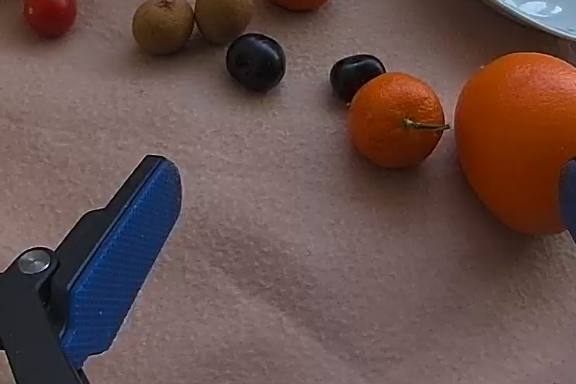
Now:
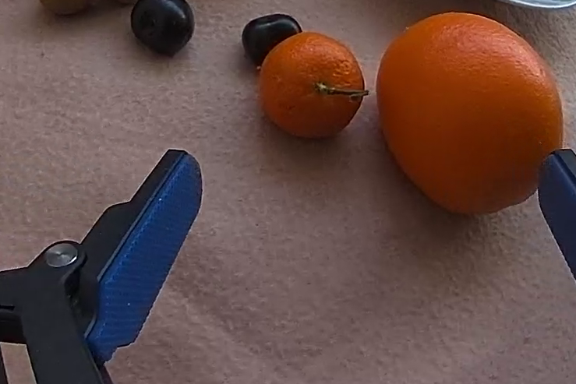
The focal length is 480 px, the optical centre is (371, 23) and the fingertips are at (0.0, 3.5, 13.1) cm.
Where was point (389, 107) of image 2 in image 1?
[466, 140]
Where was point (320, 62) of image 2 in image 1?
[407, 100]
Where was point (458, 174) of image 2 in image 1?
[527, 200]
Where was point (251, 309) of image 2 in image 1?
[342, 321]
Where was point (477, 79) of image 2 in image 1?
[546, 113]
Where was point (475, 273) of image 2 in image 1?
[540, 289]
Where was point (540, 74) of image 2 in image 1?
out of view
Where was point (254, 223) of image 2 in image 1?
[345, 245]
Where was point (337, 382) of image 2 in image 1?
out of view
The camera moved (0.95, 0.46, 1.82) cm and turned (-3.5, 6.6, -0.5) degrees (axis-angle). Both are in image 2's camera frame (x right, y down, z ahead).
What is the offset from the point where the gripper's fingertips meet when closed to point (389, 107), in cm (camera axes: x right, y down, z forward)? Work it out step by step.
Same point in image 1: (466, 140)
Lens distortion: too large to triangulate
Estimated depth ≈ 16.8 cm
Right of the camera = (x - centre x) × depth / focal length = (389 - 371) × 16.8 / 480 = 0.6 cm
Down from the camera = (y - centre y) × depth / focal length = (107 - 23) × 16.8 / 480 = 2.9 cm
From the fingertips = (right, down, depth) - fingertips = (0.6, 2.9, 16.8) - (0.0, 3.5, 13.1) = (0.6, -0.6, 3.7) cm
Would the fingertips close on that exact spot? no
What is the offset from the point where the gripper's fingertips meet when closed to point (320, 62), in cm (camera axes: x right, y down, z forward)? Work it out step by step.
Same point in image 1: (407, 100)
Lens distortion: small
With the camera's turn undone = (407, 100) rotated by (3.5, -6.6, 0.5) degrees = (351, 70)
Disparity in x = 351 - 320 = 31 px
Pixels from centre = 351 - 371 = -20 px
Depth = (focal length × move right - pixels from centre × move ahead) / disparity = (480 × 0.95 - (-20) × 1.82) / 31 = (456 - (-36.4)) / 31 = 492.4 / 31 = 15.9 cm
Right of the camera = (x - centre x) × depth / focal length = (320 - 371) × 15.9 / 480 = -1.7 cm
Down from the camera = (y - centre y) × depth / focal length = (62 - 23) × 15.9 / 480 = 1.3 cm
From the fingertips = (right, down, depth) - fingertips = (-1.7, 1.3, 15.9) - (0.0, 3.5, 13.1) = (-1.7, -2.2, 2.8) cm
Would the fingertips close on that exact spot? no
